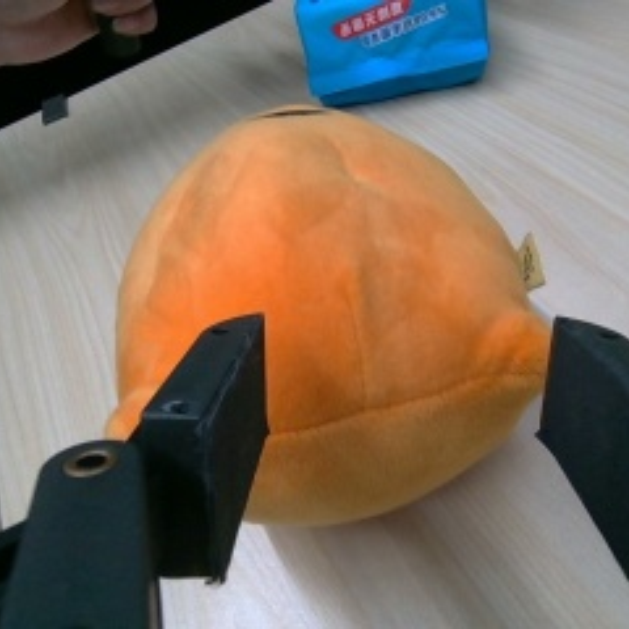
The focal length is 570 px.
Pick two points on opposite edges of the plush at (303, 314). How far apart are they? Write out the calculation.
True size ≈ 10.7 cm
Edge pixels: (148, 220), (507, 437)
Size in the image = sqrt((507 - 148)^2 + (437 - 220)^2) = 419 px
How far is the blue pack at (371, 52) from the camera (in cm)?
33.6
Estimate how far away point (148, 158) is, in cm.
38.6
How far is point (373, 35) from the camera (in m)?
0.333
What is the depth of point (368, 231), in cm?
11.8
